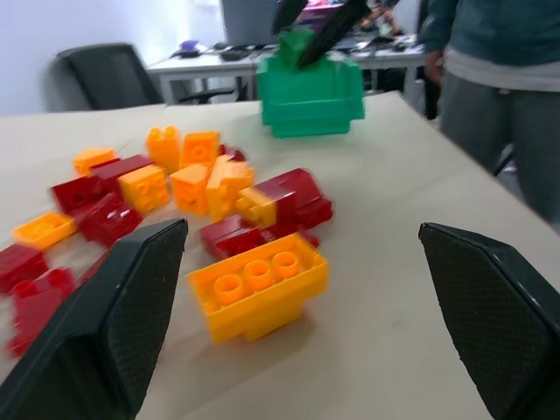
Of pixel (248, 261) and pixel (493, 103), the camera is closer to pixel (248, 261).
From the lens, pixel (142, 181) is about 283 mm away.
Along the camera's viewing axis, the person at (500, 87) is 840 mm out.
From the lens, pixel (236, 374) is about 162 mm away.
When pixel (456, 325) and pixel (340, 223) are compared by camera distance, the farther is pixel (340, 223).
